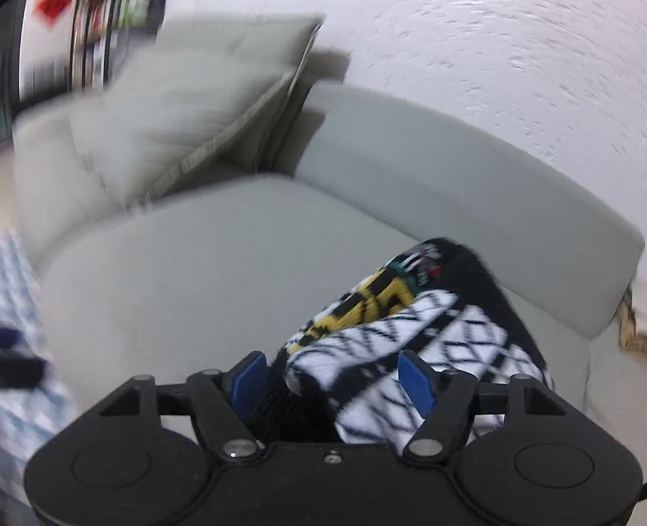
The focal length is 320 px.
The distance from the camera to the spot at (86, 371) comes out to 10.2 inches.
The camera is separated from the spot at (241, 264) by 18.4 inches.
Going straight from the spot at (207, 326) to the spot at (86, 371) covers 6.3 inches.
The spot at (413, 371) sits 4.3 inches from the camera.
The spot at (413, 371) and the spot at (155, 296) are 14.4 inches apart.
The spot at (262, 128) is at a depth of 28.9 inches.
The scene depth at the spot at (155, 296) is 14.7 inches.
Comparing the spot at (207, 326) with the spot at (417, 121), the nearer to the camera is the spot at (207, 326).
